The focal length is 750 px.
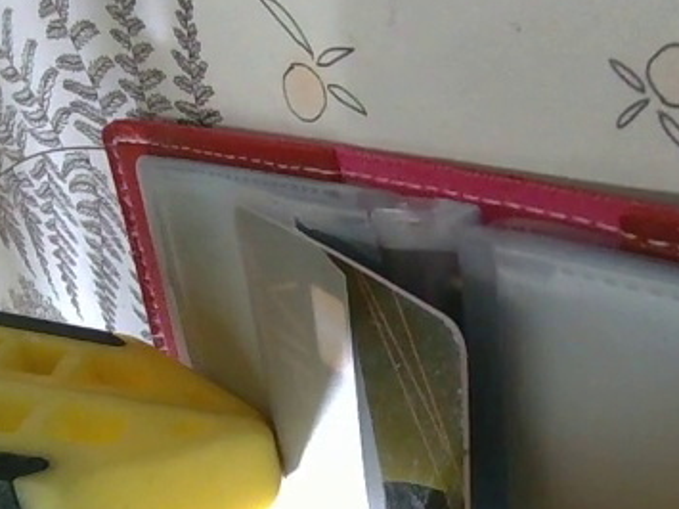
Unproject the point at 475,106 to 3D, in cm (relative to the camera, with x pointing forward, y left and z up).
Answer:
(8.1, -1.5, 1.6)

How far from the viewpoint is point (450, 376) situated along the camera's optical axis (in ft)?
0.261

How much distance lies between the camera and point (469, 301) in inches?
3.24

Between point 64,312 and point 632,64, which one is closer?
point 632,64

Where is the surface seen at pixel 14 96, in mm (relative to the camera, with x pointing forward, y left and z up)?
(180, 72, 35)

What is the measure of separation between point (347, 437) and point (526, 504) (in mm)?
31

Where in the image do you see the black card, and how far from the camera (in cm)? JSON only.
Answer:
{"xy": [419, 395], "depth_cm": 8.6}

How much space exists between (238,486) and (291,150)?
0.180 ft

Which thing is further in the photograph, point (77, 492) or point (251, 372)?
point (251, 372)

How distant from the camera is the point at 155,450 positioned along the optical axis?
111mm

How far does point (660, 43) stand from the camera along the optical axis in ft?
0.206

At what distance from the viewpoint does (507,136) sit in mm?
79

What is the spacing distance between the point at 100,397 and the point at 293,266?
0.132 ft

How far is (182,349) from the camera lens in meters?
0.148

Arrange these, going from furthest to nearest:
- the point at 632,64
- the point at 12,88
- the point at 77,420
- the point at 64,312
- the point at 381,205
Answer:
the point at 64,312
the point at 12,88
the point at 77,420
the point at 381,205
the point at 632,64

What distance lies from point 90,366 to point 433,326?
75mm

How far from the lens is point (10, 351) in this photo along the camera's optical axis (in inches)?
5.19

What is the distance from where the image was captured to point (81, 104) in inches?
6.09
